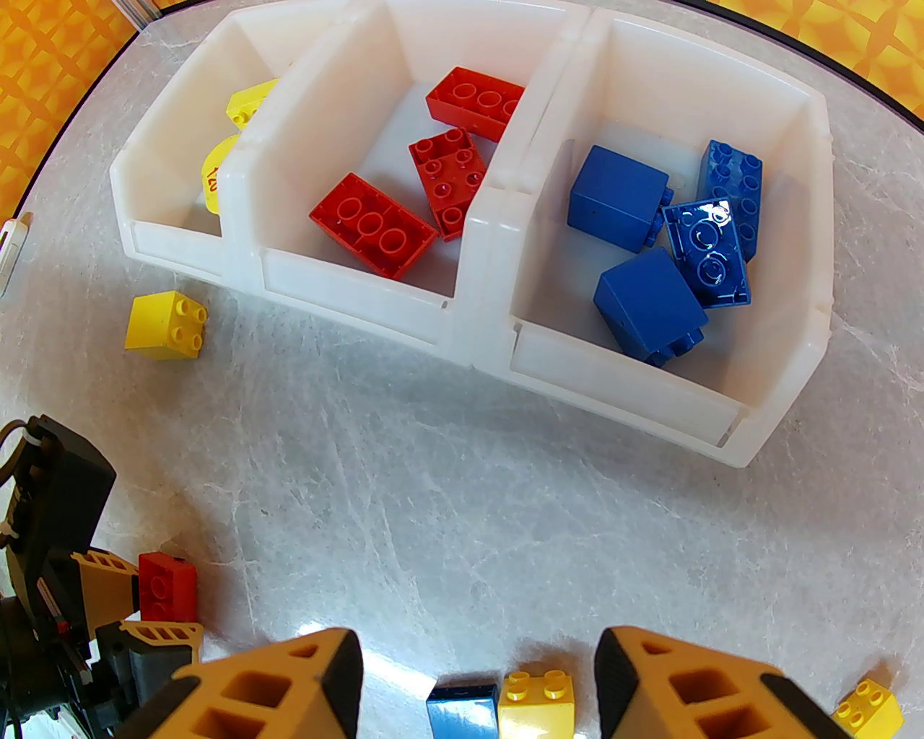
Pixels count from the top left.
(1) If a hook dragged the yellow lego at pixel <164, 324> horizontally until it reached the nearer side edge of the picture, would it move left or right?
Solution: left
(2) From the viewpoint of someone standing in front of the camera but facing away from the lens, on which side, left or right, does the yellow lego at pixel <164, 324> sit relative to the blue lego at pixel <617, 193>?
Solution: left
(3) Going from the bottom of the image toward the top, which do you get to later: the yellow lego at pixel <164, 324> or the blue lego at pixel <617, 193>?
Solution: the blue lego
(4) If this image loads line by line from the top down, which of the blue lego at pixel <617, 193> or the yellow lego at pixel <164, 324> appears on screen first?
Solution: the blue lego
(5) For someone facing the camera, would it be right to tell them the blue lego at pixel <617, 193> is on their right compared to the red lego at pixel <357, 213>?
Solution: no
